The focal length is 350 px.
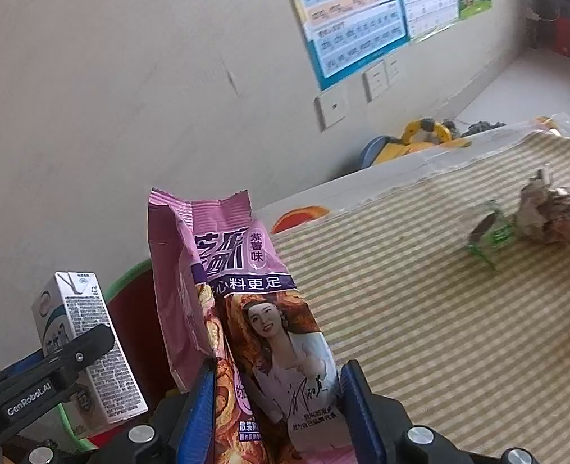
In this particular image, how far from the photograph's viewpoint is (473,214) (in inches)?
13.03

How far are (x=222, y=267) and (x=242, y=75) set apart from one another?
56.1cm

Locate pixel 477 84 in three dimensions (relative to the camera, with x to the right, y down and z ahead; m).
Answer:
(0.830, -0.679, 1.248)

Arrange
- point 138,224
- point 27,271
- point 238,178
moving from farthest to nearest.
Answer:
point 238,178 → point 138,224 → point 27,271

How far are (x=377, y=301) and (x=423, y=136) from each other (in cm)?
69.4

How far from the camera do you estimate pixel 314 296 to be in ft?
1.05

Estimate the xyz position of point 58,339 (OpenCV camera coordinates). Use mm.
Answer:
(-154, 67, 189)

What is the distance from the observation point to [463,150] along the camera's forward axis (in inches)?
15.79

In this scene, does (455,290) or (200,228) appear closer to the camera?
(200,228)

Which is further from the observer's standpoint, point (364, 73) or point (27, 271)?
point (364, 73)

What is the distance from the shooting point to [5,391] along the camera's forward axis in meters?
0.10

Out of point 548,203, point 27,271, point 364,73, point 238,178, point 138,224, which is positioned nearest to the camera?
point 548,203

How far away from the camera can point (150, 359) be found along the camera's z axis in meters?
0.43

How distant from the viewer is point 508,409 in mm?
197

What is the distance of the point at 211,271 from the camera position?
12.8 cm

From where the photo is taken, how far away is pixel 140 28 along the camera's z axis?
0.44 metres

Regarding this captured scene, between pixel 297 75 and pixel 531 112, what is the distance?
1.16m

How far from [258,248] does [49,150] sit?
0.47 m

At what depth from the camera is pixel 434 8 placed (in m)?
0.86

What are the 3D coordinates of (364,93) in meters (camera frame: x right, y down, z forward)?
(0.201, -0.363, 0.829)

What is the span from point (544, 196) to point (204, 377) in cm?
31.2

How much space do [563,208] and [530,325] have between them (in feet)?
0.38

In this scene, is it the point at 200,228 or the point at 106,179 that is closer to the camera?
the point at 200,228
